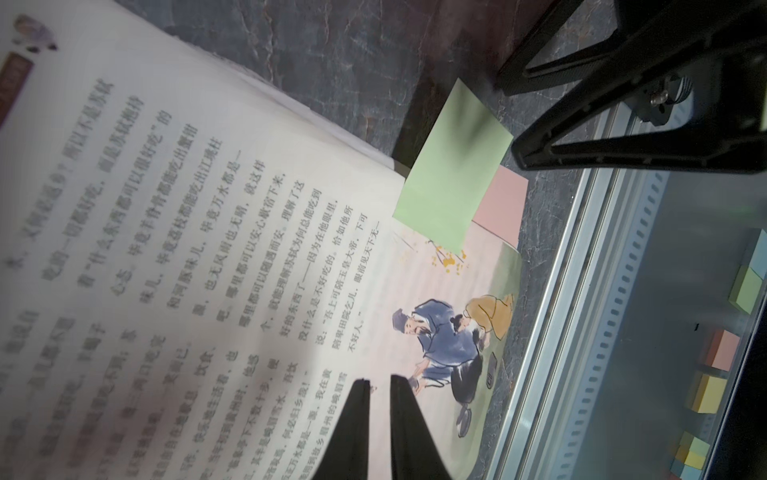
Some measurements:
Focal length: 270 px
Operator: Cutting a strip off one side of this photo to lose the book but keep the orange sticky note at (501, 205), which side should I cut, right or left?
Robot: Left
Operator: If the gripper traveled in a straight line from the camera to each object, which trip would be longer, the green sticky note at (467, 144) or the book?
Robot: The green sticky note
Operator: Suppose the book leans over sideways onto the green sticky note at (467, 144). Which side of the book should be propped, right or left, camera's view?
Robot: Right
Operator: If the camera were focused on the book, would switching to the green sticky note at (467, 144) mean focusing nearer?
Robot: No
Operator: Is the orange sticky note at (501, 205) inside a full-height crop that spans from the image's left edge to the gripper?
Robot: No
